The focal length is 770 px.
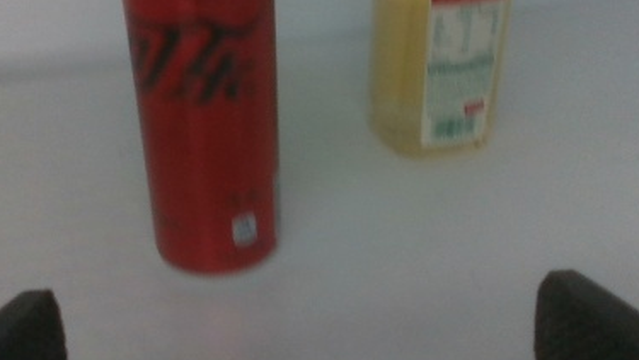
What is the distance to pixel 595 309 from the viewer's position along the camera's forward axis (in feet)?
0.344

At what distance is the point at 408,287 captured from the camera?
0.348 metres

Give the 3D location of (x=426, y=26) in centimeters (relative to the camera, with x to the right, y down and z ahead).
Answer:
(5.3, -7.5, 37.9)

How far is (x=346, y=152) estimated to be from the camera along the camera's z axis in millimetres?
445

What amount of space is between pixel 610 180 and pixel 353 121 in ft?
0.487

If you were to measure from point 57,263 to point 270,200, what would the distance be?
0.106 metres

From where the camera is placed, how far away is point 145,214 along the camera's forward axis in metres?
0.390

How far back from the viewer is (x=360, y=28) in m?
0.588

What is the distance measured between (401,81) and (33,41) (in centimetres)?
26.5

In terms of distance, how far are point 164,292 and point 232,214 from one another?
5.1cm

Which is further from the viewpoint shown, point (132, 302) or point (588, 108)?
point (588, 108)

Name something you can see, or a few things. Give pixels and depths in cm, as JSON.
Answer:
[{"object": "red can", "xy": [198, 89], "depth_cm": 28.0}, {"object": "yellow bottle", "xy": [445, 4], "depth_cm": 37.4}]

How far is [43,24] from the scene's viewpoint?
0.511 m

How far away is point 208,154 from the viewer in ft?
0.983

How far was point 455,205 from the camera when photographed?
40.3 cm

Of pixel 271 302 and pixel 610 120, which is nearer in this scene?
pixel 271 302

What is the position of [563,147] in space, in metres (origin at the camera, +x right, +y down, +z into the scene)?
(0.141, -0.019, 0.455)

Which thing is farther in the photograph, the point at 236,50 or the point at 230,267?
the point at 230,267
